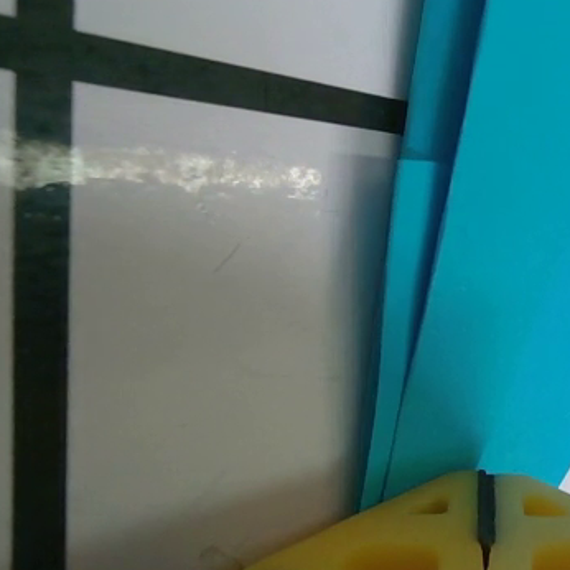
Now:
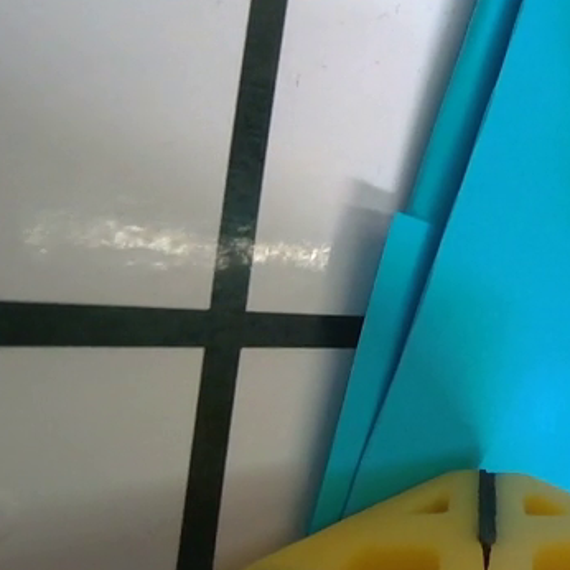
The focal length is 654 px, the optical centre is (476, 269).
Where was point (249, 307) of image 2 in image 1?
[79, 26]
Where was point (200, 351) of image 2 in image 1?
[9, 76]
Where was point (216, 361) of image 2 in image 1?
[37, 95]
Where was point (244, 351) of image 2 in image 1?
[79, 88]
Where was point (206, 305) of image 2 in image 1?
[10, 11]
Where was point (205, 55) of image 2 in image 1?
out of view
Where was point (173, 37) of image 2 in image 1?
out of view
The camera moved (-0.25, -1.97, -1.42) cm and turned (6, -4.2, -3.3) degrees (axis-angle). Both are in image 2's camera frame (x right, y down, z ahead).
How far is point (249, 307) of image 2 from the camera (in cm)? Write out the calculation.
Match in image 1: (79, 26)
Lens distortion: small
Without the rotation = (79, 26) rotated by (-6, 4.2, 3.3) degrees = (165, 90)
Shift in y = 90 - 307 = -217 px
Pixels from centre = 90 - 269 = -179 px
Depth = (focal length * move down - pixels from centre * move ahead) / shift = (654 * (-1.97) - (-179) * (-1.42)) / (-217) = (-1288.38 - 254.18) / (-217) = -1542.56 / (-217) = 7.1 cm
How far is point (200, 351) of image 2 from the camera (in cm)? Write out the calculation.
Match in image 1: (9, 76)
Lens distortion: too large to triangulate
Depth by eye ≈ 6.7 cm
